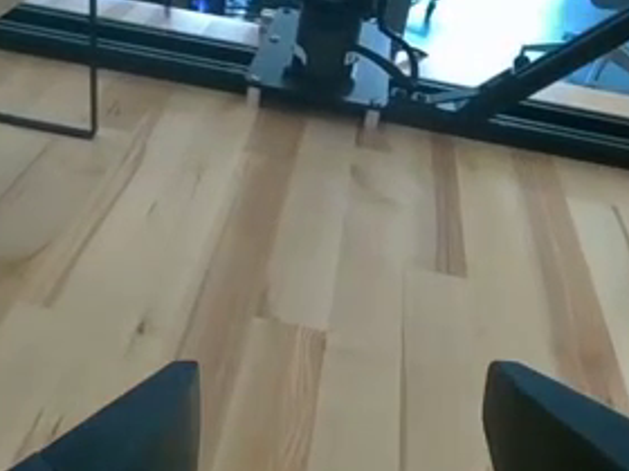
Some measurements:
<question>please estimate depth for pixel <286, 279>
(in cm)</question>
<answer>45.7 centimeters</answer>
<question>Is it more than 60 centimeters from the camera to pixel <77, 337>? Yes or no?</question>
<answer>no</answer>
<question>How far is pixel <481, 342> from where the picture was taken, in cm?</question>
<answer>43.9 centimeters</answer>
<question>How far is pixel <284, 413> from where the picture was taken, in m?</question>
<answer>0.368 meters</answer>
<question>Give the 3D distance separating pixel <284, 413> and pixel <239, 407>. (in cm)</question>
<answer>2.3 centimeters</answer>
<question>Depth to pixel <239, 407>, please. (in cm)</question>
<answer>36.6 centimeters</answer>
